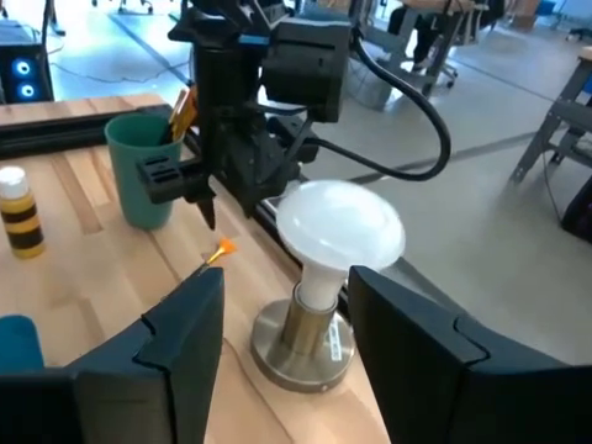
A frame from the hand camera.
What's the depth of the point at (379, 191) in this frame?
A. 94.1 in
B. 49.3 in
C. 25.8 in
A
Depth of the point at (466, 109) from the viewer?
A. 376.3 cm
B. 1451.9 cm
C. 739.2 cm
A
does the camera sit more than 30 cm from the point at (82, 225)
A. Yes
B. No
A
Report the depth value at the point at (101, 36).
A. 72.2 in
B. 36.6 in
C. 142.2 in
C
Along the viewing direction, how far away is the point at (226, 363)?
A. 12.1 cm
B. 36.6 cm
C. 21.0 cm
B
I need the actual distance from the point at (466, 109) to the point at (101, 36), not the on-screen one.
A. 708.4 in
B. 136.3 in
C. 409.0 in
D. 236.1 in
B
